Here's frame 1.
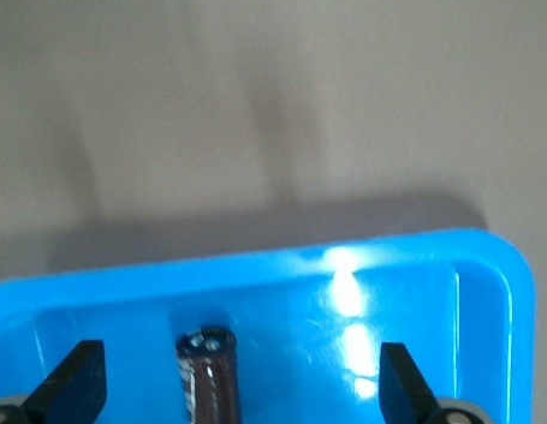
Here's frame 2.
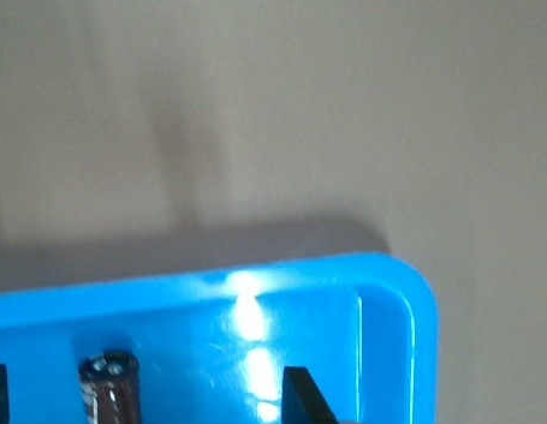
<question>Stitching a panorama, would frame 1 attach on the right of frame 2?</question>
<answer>no</answer>
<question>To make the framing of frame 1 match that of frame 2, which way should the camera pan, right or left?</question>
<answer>right</answer>
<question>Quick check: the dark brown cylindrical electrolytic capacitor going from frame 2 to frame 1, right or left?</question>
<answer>right</answer>
